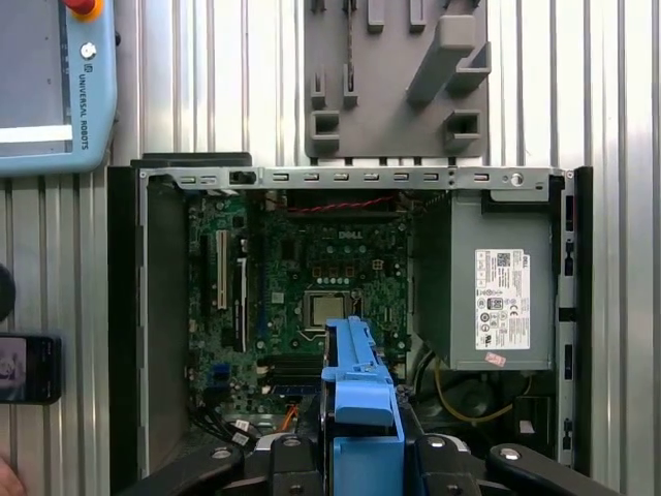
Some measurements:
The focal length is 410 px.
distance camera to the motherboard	0.453 meters.
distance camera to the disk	0.125 meters.
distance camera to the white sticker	0.313 meters.
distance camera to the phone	0.459 meters.
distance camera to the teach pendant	0.440 meters.
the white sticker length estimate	0.076 meters.
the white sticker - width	0.042 meters.
